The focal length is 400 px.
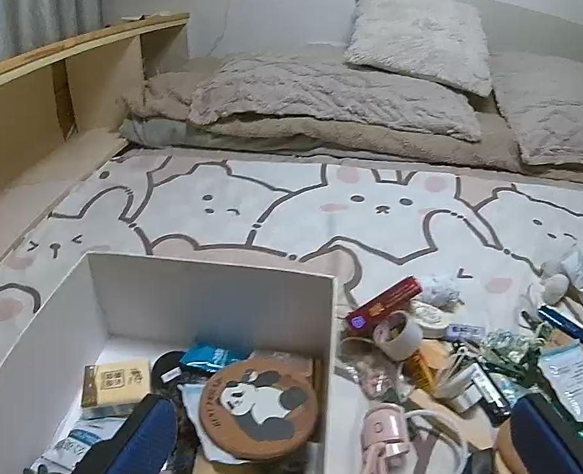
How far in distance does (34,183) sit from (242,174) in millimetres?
481

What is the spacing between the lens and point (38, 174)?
31.68 inches

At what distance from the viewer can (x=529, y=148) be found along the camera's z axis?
2.678 ft

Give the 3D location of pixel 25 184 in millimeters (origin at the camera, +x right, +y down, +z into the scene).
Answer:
(-609, -136, 764)

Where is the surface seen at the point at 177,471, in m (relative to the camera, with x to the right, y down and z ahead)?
(-0.096, 0.181, 0.269)

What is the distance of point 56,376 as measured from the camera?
1.058 ft

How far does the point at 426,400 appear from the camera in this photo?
35.3 cm

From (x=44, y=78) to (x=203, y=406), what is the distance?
1013mm

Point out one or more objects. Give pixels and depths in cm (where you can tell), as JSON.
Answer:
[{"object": "white box", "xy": [214, 286], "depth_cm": 38.4}, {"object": "bunny-print rug", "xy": [377, 215], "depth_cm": 66.5}, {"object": "panda coaster", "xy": [259, 402], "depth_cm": 30.7}, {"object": "low wooden shelf", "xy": [5, 96]}]

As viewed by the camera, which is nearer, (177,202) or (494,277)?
(494,277)

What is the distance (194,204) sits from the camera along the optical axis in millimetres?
703

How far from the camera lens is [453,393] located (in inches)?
13.55

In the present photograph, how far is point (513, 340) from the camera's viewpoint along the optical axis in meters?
0.400

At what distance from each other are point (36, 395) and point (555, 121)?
3.647 feet

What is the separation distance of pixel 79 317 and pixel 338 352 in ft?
0.938

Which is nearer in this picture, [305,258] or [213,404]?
[213,404]

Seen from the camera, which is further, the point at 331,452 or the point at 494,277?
the point at 494,277

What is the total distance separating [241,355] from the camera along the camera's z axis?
0.413 meters
